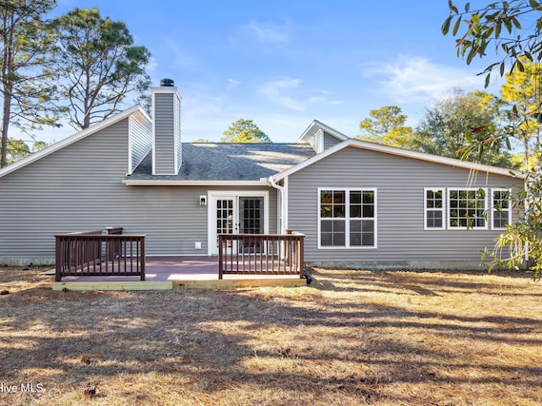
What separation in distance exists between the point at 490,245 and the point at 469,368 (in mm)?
7505

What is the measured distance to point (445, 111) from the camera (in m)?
25.7

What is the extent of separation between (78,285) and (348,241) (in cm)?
651

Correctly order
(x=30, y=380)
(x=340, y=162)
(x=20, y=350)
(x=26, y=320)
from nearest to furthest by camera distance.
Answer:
1. (x=30, y=380)
2. (x=20, y=350)
3. (x=26, y=320)
4. (x=340, y=162)

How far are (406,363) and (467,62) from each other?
288cm

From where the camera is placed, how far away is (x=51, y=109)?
18016 millimetres

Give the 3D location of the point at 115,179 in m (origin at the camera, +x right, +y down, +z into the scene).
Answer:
(-4.58, -0.70, 10.23)

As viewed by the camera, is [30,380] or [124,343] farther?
[124,343]

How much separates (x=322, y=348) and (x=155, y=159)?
8.33 meters

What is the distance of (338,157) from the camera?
31.1 feet

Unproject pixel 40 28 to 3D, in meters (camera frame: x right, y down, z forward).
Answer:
(-11.39, -8.65, 17.02)

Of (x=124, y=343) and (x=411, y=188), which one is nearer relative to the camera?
(x=124, y=343)

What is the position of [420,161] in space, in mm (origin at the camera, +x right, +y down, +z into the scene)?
(4072, -1143, 9682)

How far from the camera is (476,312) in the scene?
5.58 m

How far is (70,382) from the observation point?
3.08m

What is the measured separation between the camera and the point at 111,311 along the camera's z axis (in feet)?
17.8

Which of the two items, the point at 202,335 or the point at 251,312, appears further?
the point at 251,312

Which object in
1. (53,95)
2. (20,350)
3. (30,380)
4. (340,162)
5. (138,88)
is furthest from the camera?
(138,88)

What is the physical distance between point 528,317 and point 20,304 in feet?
26.4

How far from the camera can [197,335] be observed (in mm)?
4395

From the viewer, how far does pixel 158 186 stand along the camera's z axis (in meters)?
10.4

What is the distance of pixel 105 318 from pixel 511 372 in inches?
197

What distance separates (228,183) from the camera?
1029cm
